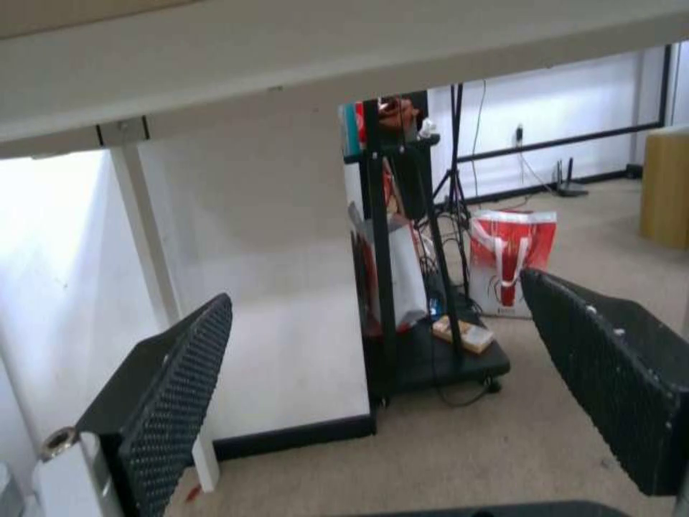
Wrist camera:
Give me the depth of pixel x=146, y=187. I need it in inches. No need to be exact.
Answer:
About 30 inches from the camera.
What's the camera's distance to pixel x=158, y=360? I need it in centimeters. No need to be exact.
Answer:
9 centimeters or so.
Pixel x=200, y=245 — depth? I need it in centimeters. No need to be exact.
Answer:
Roughly 85 centimeters from the viewpoint.
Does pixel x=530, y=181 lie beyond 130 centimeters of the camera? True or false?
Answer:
true
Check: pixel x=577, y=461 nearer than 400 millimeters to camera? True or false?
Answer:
false
